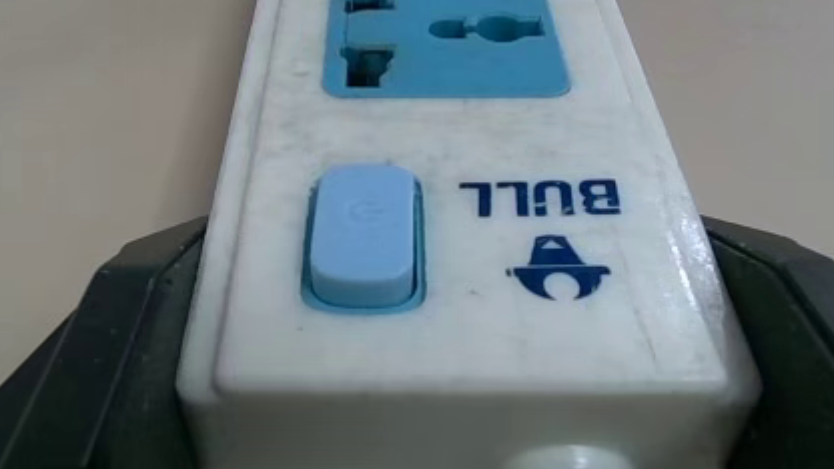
1. need width of the blue switch at x=363, y=227
11 mm
2. I want to know how far the blue switch at x=363, y=227 is from the camera.
82 mm
